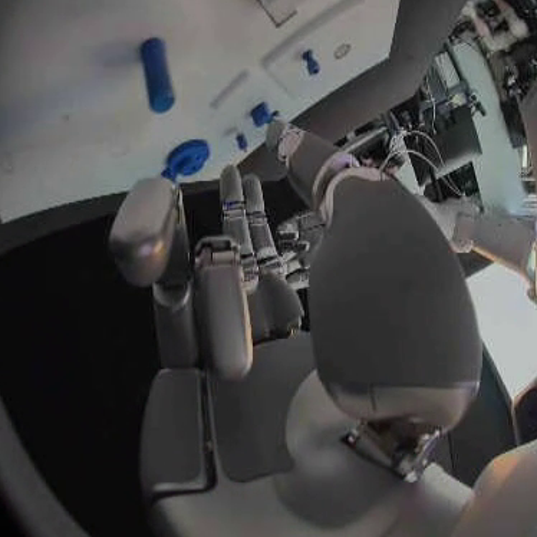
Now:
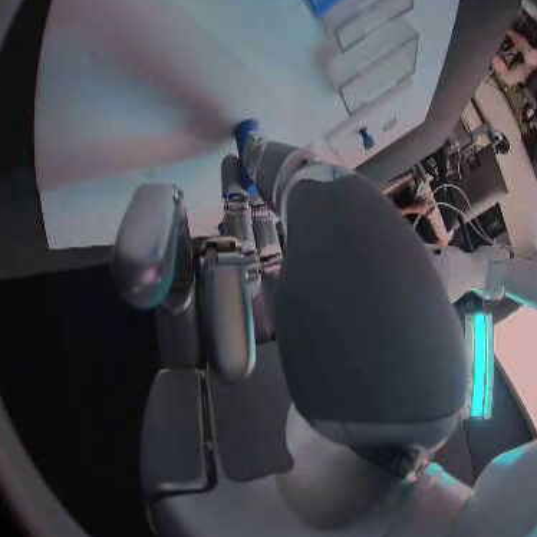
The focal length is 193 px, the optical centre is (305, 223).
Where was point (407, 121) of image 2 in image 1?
[365, 52]
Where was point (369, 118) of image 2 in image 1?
[312, 39]
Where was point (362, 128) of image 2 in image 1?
[305, 52]
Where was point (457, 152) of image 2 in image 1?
[432, 108]
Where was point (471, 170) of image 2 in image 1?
[446, 126]
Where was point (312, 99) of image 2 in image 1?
[232, 14]
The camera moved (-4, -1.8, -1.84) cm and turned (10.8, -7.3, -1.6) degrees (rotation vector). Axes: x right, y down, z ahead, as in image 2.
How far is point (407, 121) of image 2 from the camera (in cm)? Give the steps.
Same point in image 1: (365, 52)
Lens distortion: too large to triangulate
Depth by eye ≈ 26.0 cm
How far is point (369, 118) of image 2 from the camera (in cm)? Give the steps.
Same point in image 1: (312, 39)
Lens distortion: too large to triangulate
Depth by eye ≈ 19.7 cm
